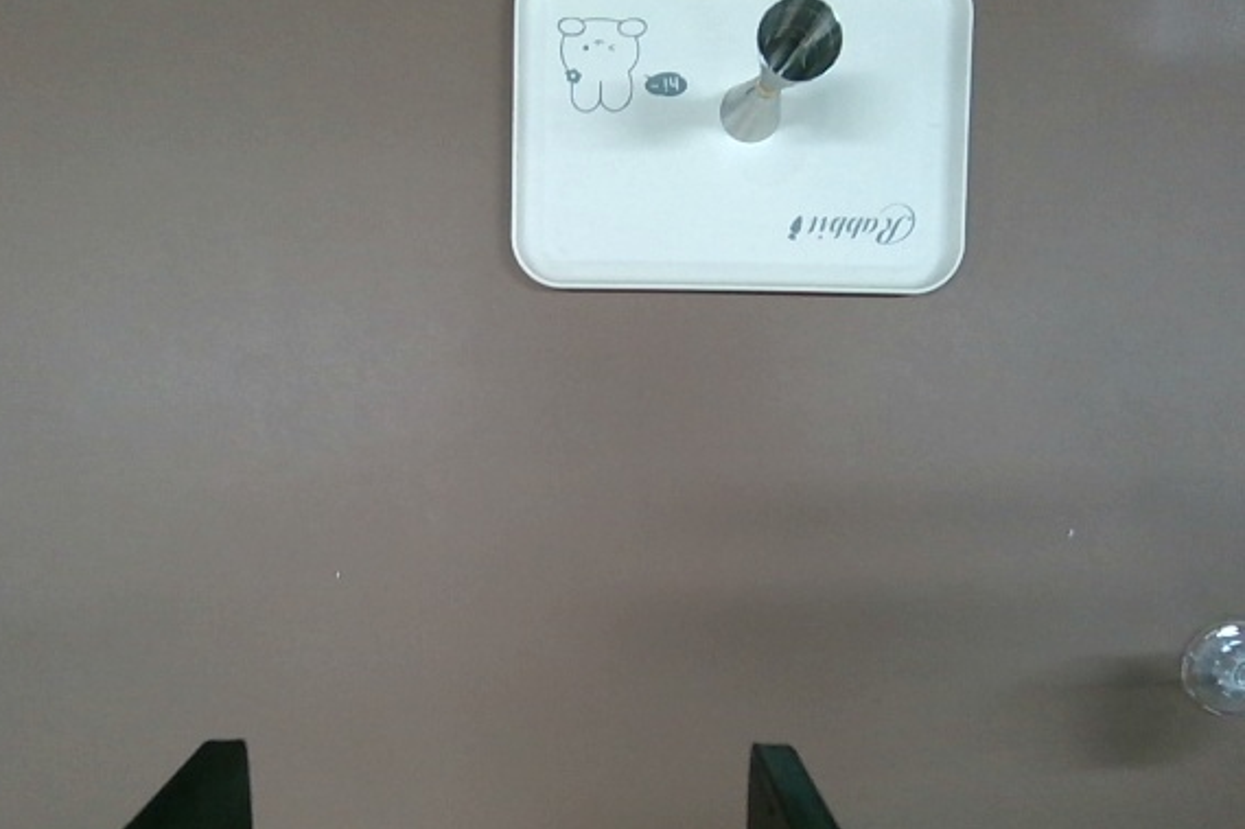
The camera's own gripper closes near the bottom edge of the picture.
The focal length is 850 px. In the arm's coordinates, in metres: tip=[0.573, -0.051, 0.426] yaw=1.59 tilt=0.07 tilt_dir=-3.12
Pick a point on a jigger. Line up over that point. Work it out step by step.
Jigger: at (799, 29)
Going straight down, the gripper lands at: (539, 553)
Gap right in the picture ≈ 0.151 m
Gap up in the picture ≈ 0.296 m
Picture right, in the arm's axes = (cos(yaw), sin(yaw)) = (cos(1.59), sin(1.59)) = (-0.019, 1.000)
Picture up, in the arm's axes = (-sin(yaw), cos(yaw)) = (-1.000, -0.019)
Move = gap right * picture right + gap up * picture up = 0.151 * (-0.019, 1.000) + 0.296 * (-1.000, -0.019) = (-0.299, 0.145) m
Target = tip + move = (0.573, -0.051) + (-0.299, 0.145) = (0.274, 0.094) m
Length of the move = sqrt((-0.299)^2 + 0.145^2) = 0.332 m
Lined up before the move (within 0.02 m)? 0.332 >= 0.02, so no
